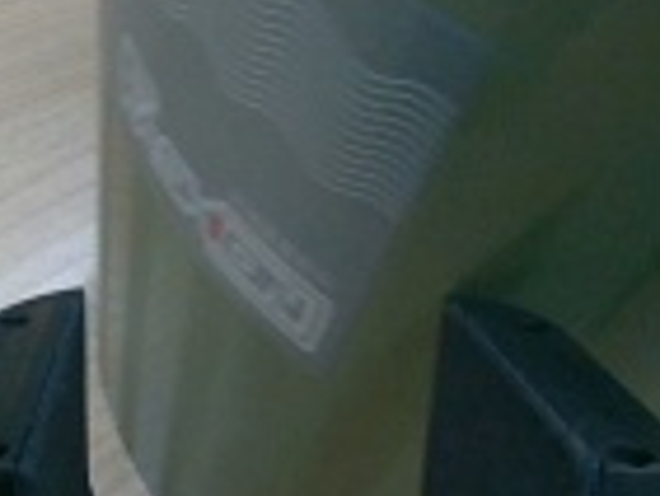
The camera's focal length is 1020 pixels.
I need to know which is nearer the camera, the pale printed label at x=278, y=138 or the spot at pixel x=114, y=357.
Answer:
pale printed label at x=278, y=138
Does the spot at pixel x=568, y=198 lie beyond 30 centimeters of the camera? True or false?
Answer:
False
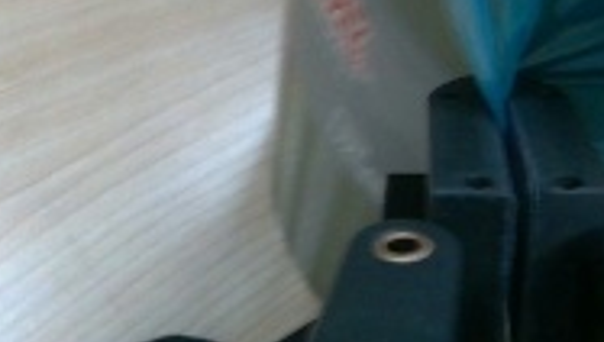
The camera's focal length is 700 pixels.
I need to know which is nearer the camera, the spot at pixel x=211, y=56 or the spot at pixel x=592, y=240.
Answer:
spot at pixel x=592, y=240
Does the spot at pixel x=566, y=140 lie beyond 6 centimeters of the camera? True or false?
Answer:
True
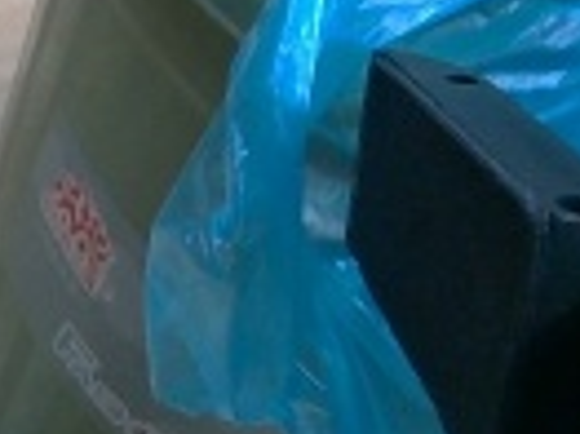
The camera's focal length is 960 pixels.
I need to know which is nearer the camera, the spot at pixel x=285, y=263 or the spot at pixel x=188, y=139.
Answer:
spot at pixel x=285, y=263
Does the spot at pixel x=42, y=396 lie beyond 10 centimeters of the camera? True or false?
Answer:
True
